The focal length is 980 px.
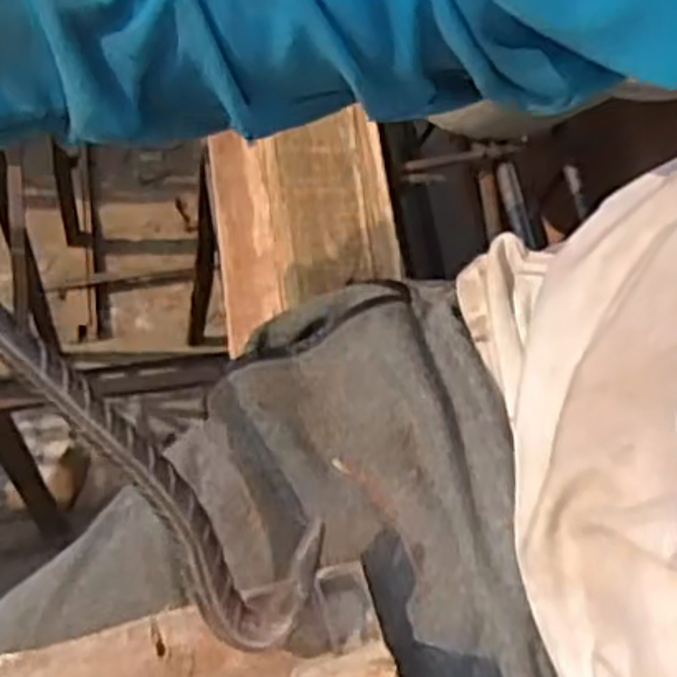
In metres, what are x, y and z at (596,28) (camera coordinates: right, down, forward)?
(0.090, -0.108, 0.340)

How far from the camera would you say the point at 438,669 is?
0.422 meters

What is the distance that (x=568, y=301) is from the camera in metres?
0.440

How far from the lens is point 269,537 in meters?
0.429

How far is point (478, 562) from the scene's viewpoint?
1.355 feet

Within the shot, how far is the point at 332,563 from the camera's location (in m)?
0.423

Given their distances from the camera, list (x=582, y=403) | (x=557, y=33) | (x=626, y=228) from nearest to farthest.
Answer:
(x=557, y=33)
(x=582, y=403)
(x=626, y=228)

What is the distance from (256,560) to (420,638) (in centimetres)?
7.2

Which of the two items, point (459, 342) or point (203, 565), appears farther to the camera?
point (459, 342)

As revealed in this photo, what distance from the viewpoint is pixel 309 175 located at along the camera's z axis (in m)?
0.612

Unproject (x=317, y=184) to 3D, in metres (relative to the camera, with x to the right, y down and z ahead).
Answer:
(-0.013, -0.098, 0.611)

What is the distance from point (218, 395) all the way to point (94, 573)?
0.096m

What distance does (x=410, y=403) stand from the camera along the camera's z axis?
17.63 inches

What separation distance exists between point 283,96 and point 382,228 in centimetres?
23.1

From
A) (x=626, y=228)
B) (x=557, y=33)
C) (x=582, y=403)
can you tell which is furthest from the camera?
(x=626, y=228)

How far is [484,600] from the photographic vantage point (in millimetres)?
408

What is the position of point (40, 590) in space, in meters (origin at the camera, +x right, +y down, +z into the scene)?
(-0.135, 0.111, 0.450)

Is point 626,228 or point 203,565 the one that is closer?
point 203,565

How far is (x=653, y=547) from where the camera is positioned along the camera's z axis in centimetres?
34.7

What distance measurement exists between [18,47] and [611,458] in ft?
0.848

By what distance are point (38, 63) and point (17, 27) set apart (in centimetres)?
1.5

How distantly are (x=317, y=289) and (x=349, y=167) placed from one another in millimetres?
91
